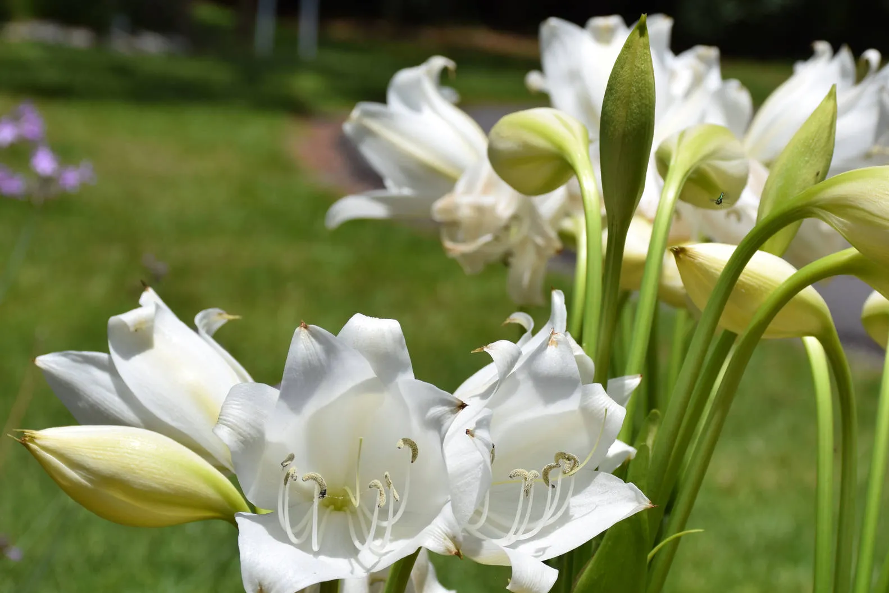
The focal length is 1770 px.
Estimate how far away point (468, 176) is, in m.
0.793
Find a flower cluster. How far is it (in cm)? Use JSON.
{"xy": [575, 87], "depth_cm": 83.1}
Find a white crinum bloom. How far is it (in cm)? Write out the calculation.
Pixel: (534, 457)
Edge pixels: (509, 589), (561, 294)
Apparent span = sqrt((561 - 509)**2 + (589 - 294)**2) = 300 px
Actual span ~ 10.2 cm
Distance = focal length * actual span / apparent span = 1770 * 10.2 / 300 = 60.2 cm
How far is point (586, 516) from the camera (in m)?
0.604
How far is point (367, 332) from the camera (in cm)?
58.0
